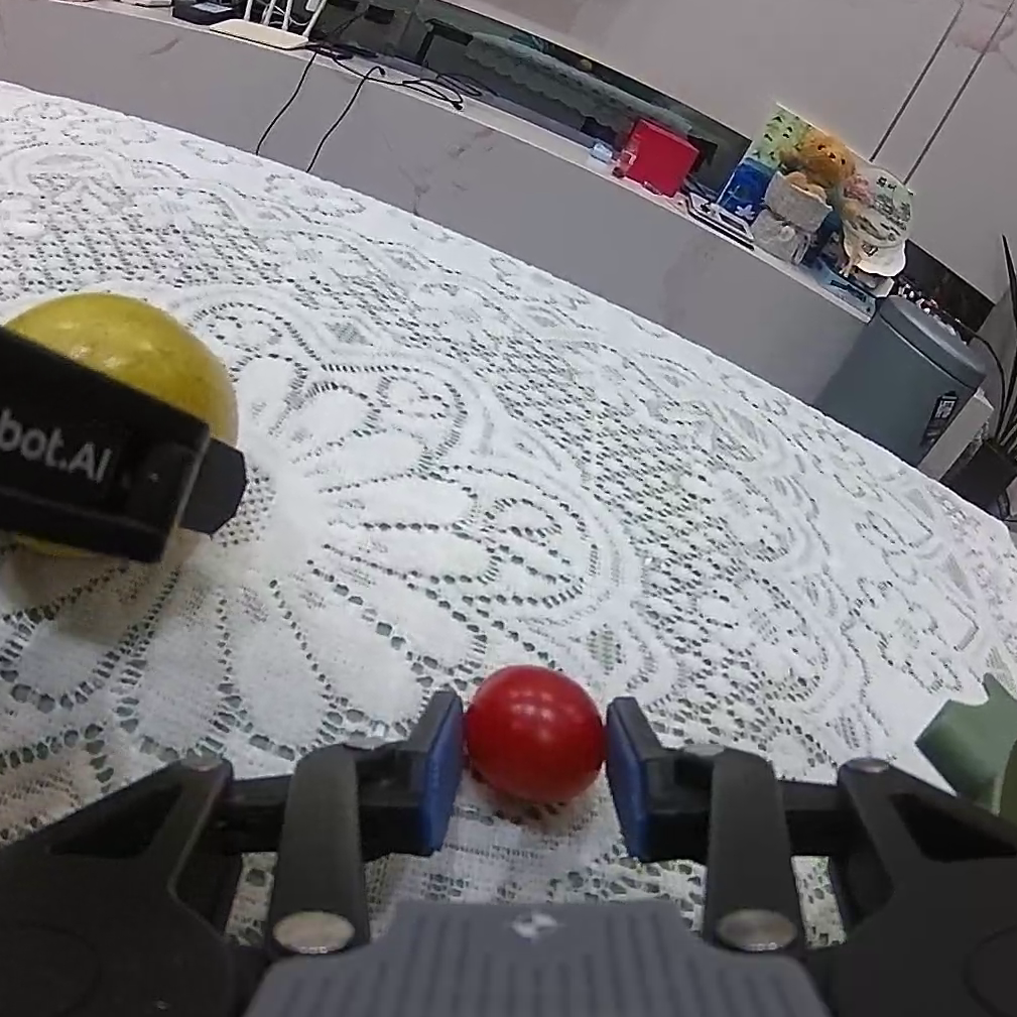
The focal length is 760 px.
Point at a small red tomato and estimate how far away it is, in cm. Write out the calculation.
Pixel: (534, 732)
Opposite edges: (534, 667), (534, 801)
Size in the image = 801 − 667 = 134 px
True size ≈ 2.9 cm
Depth = focal length × true size ÷ size in the image = 760 × 2.9 ÷ 134 = 16.4 cm
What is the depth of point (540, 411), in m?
0.297
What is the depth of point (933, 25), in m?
1.201
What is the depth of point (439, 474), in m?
0.239
